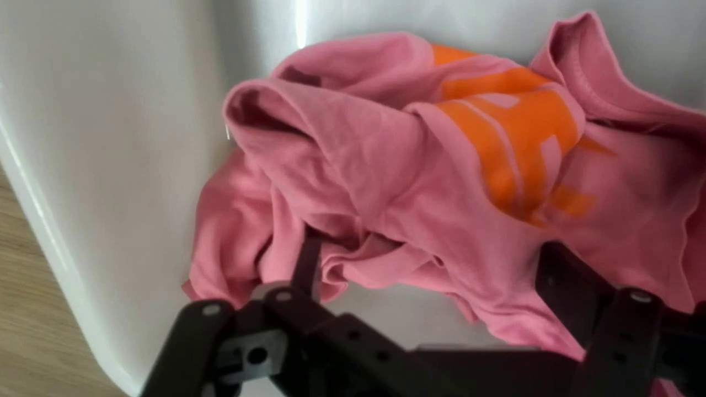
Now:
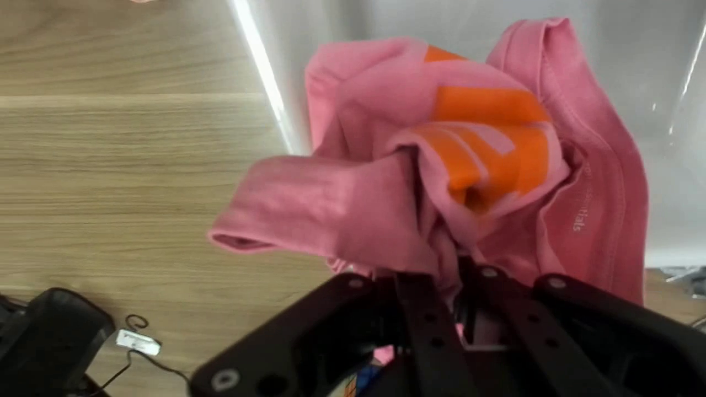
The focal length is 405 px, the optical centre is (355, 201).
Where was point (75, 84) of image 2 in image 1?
out of view
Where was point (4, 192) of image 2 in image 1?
out of view
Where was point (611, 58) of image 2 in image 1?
hidden
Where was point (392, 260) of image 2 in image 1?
moved
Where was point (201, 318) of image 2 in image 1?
[43, 381]
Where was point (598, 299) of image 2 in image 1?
on the gripper
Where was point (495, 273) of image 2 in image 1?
on the gripper
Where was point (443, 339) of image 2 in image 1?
on the gripper
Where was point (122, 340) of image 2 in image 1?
out of view
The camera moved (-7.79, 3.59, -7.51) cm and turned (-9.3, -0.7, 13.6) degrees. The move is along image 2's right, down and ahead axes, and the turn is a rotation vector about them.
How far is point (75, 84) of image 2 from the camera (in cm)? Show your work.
Same point in image 1: out of view, so can't triangulate
Estimated depth: about 33.4 cm
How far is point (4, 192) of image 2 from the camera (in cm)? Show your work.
Same point in image 1: out of view, so can't triangulate
Estimated depth: about 43.6 cm
